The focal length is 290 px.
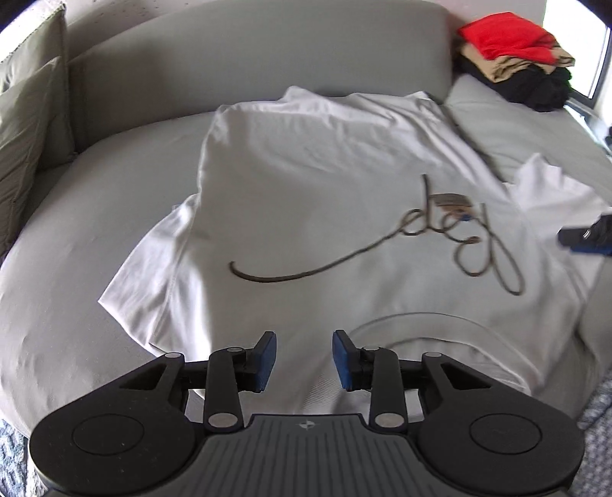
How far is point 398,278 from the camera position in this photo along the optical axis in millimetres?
199

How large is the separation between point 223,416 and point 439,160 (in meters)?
0.357

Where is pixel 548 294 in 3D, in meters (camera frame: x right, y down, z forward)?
(0.210, 0.020, 0.184)

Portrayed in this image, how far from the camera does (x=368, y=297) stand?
0.188 m

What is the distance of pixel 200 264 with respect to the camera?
206 mm

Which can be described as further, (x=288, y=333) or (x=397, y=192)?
(x=397, y=192)

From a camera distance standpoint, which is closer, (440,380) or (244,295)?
(440,380)

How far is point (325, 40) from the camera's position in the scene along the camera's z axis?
1.295ft

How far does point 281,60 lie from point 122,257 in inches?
17.24

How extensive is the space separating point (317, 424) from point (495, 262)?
21.8 centimetres

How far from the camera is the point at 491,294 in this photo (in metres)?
0.184

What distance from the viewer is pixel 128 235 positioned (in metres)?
0.258

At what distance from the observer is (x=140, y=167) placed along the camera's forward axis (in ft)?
1.131

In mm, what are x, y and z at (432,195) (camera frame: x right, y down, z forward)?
(127, -79, 269)

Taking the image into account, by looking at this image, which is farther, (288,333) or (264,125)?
(264,125)

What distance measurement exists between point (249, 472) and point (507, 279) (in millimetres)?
231

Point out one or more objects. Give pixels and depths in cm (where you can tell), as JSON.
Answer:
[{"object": "curved backrest", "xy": [249, 50], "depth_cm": 40.6}, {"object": "white T-shirt", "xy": [306, 184], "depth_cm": 28.6}, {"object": "grey sofa seat", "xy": [57, 237]}, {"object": "patterned rug", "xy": [597, 421]}]

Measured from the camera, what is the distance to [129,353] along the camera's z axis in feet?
0.549
